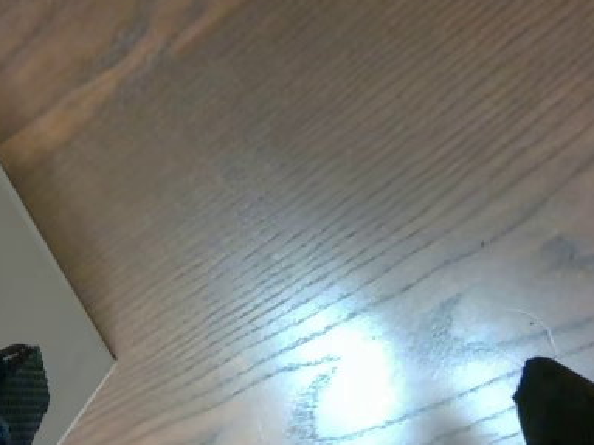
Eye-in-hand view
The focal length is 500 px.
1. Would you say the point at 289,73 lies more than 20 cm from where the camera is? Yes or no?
Yes.
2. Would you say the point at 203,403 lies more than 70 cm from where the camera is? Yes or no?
No.
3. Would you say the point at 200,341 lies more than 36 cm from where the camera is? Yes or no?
No.
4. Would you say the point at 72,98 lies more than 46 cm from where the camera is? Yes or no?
No.
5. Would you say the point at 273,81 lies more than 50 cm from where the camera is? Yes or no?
No.
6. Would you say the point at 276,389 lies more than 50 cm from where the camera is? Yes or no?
No.
